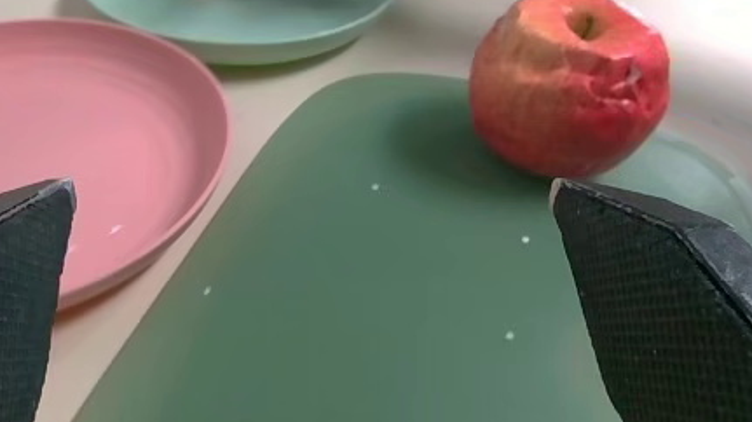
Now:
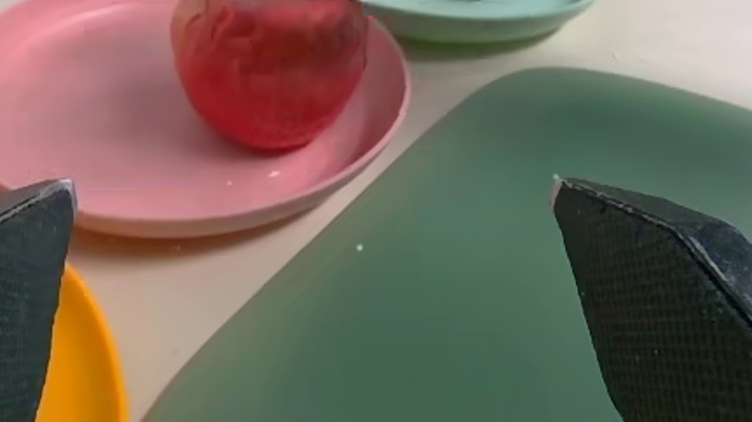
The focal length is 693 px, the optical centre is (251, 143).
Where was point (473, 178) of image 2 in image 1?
[305, 196]
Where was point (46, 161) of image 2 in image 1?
out of view
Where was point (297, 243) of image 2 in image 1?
[149, 295]
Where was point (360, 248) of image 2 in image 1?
[208, 292]
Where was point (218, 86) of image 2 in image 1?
moved
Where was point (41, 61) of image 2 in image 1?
out of view
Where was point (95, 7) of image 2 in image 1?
out of view
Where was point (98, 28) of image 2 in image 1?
out of view
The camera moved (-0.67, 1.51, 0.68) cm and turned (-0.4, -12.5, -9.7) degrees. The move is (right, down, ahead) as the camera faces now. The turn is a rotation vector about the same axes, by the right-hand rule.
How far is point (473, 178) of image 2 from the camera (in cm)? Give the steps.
Match in image 1: (305, 196)
Lens distortion: small
With the camera's turn undone = (305, 196) rotated by (0.4, 12.5, 9.7) degrees = (452, 215)
Disparity in y = 215 - 178 = 37 px
Pixels from centre = 215 - 143 = 72 px
Depth = (focal length * move down - pixels from centre * move ahead) / disparity = (693 * 1.51 - 72 * 0.68) / 37 = (1046.43 - 48.96) / 37 = 997.47 / 37 = 27.0 cm
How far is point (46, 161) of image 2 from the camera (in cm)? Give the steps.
Match in image 1: out of view, so can't triangulate
Estimated depth: about 26.6 cm
